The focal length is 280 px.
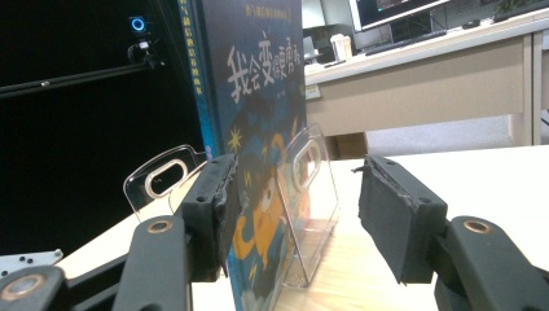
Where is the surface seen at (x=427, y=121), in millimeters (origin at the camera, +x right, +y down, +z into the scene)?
(827, -184, 1506)

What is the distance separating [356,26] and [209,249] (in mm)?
2088

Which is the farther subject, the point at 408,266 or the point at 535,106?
the point at 535,106

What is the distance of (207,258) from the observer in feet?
0.252

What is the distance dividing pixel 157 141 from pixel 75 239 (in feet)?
1.981

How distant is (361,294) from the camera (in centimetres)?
27.3

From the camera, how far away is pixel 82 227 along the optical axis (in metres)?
1.267

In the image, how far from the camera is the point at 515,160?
413mm

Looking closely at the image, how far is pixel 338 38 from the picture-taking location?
184.9 cm

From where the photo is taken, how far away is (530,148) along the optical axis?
0.431 m

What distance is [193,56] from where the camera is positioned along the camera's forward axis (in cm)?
14.7

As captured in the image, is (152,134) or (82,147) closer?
(82,147)

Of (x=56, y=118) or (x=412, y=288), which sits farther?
(x=56, y=118)

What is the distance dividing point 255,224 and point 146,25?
164.5 cm

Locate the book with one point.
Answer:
[259, 130]

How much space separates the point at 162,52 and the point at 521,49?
68.66 inches

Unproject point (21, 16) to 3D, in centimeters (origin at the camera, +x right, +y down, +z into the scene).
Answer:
(-101.8, -56.1, 113.1)

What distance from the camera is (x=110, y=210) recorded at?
4.493ft
